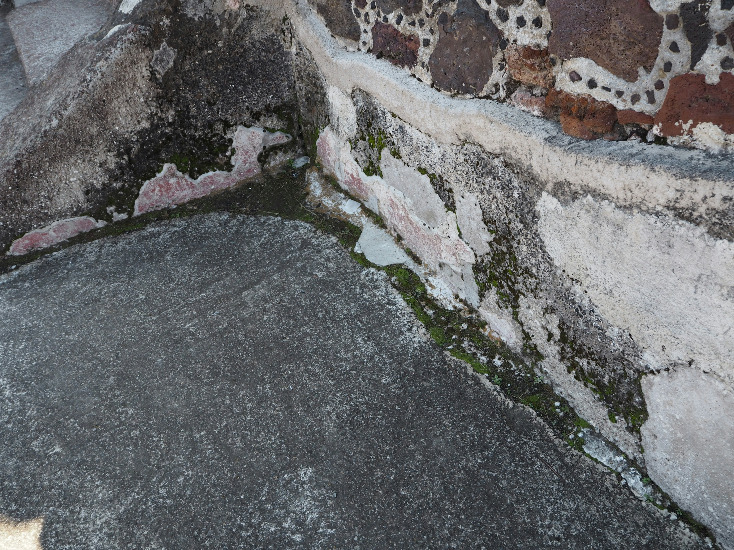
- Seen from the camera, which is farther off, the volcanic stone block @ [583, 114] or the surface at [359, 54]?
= surface at [359, 54]
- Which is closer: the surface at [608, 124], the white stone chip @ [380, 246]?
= surface at [608, 124]
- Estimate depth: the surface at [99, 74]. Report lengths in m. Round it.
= 2.4
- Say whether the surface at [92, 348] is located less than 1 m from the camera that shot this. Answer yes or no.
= no
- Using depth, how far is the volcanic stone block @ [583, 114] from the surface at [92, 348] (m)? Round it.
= 1.6
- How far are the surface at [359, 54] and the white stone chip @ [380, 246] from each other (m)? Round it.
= 0.6
